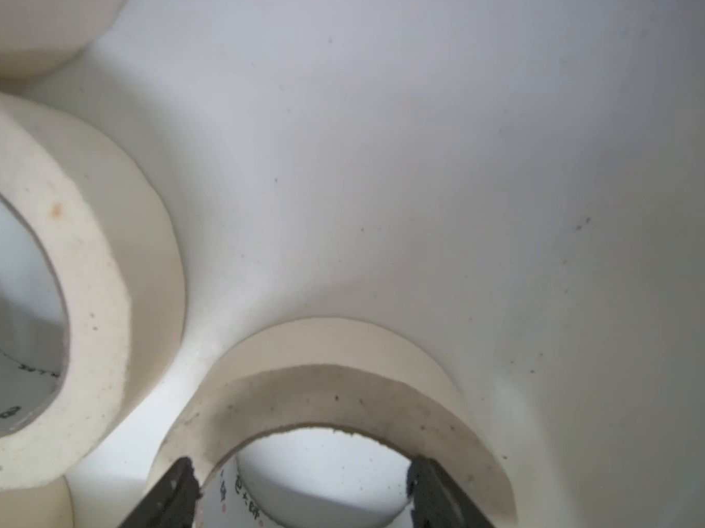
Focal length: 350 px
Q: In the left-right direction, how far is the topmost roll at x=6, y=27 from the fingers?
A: left: 0.083 m
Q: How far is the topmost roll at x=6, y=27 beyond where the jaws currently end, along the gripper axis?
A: about 0.052 m
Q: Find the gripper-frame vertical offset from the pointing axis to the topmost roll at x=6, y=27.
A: up: 0.104 m
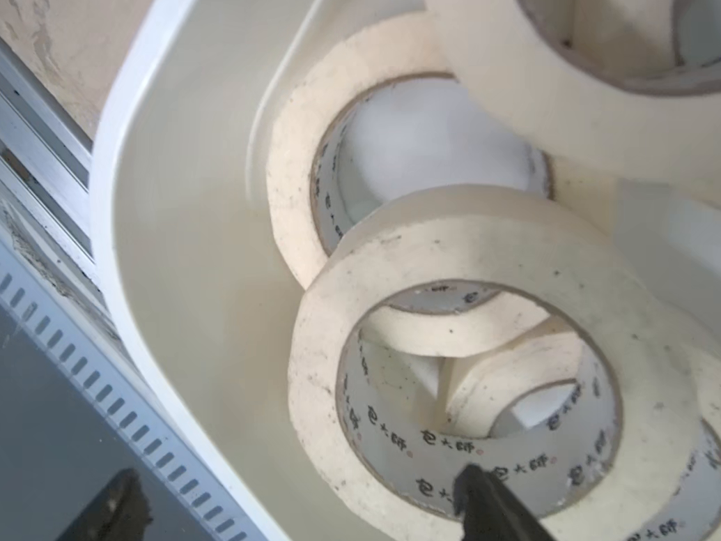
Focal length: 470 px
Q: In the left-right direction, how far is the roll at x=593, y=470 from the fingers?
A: right: 0.083 m
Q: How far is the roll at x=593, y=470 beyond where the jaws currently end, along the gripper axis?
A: about 0.032 m
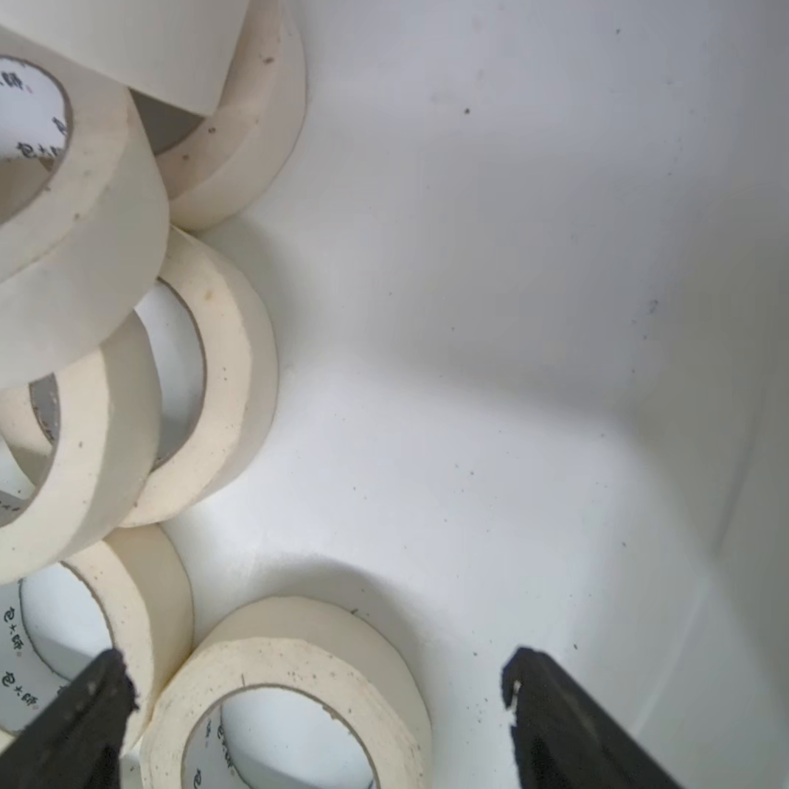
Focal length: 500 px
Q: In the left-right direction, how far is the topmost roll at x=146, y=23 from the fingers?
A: left: 0.046 m
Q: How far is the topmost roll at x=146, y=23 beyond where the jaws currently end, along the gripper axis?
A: about 0.088 m
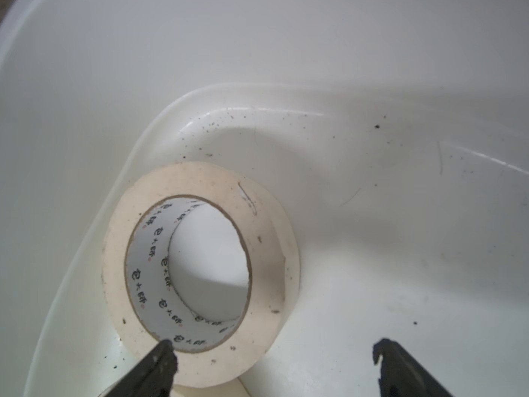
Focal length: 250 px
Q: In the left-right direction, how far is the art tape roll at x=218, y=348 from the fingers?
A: left: 0.032 m
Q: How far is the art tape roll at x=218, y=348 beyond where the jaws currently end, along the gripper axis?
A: about 0.026 m
